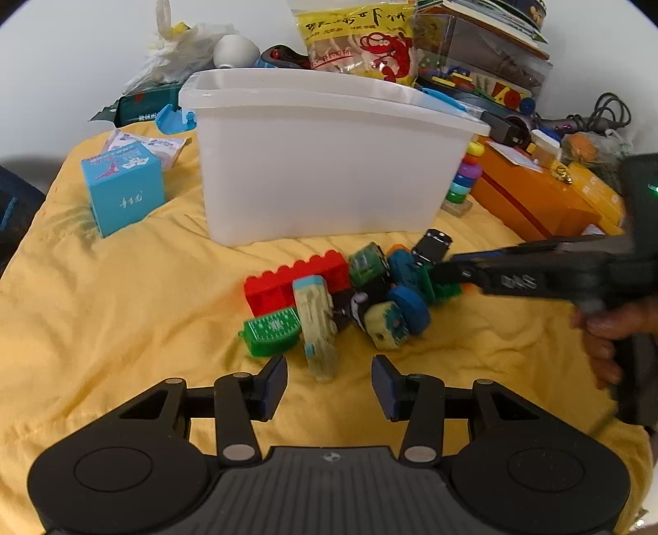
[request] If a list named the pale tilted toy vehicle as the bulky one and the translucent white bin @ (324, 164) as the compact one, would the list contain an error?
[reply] yes
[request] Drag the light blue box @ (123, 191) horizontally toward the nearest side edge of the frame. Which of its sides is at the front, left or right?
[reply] left
